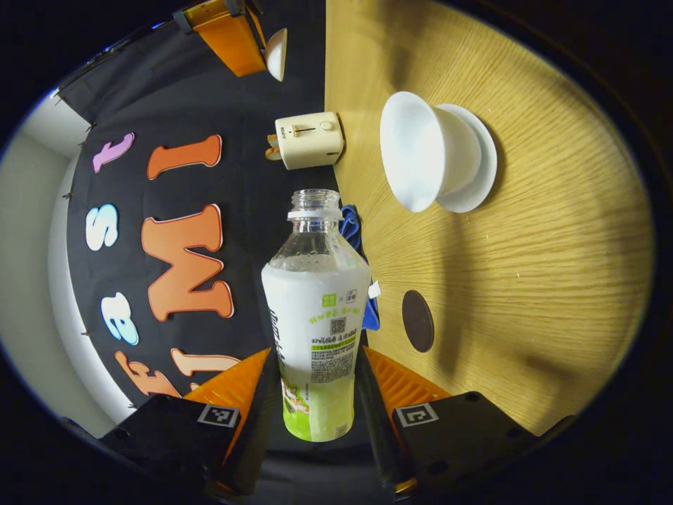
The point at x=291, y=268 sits 0.097 m from the camera.
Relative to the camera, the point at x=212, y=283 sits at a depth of 0.561 m.
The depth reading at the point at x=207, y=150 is 0.594 m.
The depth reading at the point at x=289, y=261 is 0.100 m.
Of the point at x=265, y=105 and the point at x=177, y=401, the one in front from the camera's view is the point at x=177, y=401.
